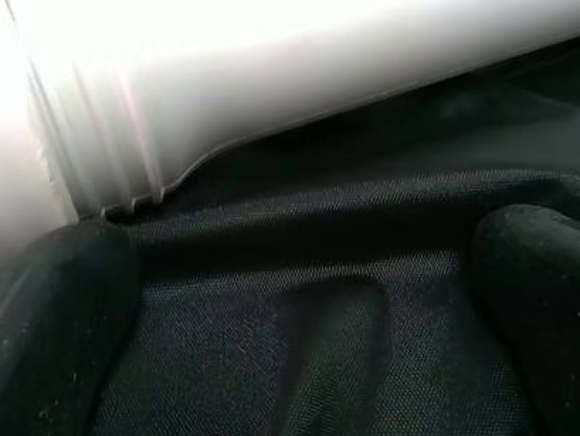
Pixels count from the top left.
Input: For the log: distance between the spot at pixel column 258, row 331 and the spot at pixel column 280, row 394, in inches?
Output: approx. 0.4 in
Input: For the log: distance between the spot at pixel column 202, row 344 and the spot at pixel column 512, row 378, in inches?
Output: approx. 1.9 in
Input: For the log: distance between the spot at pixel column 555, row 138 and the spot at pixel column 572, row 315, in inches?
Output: approx. 2.1 in
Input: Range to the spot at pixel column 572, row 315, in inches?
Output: approx. 2.9 in
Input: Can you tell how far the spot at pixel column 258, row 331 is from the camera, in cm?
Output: approx. 9.6 cm
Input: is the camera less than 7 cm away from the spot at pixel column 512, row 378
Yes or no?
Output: no
